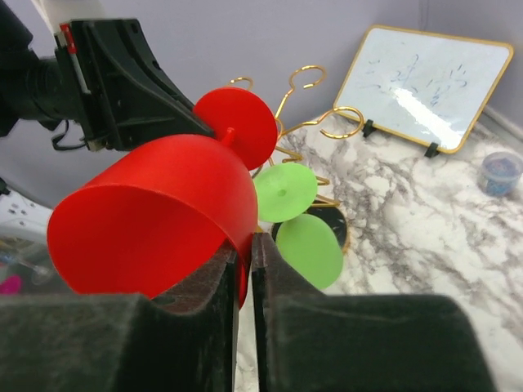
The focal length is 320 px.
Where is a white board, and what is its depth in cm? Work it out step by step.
Location: (423, 86)
Opposite edges: (359, 48), (484, 105)
Size in pixels = √((484 - 359)² + (105 - 48)²) = 137 px
Real size ≈ 29.7 cm
Depth = focal length · real size / size in pixels = 320 · 29.7 / 137 = 69.4 cm
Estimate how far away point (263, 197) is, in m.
0.333
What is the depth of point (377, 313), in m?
0.033
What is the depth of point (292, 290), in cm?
8.1
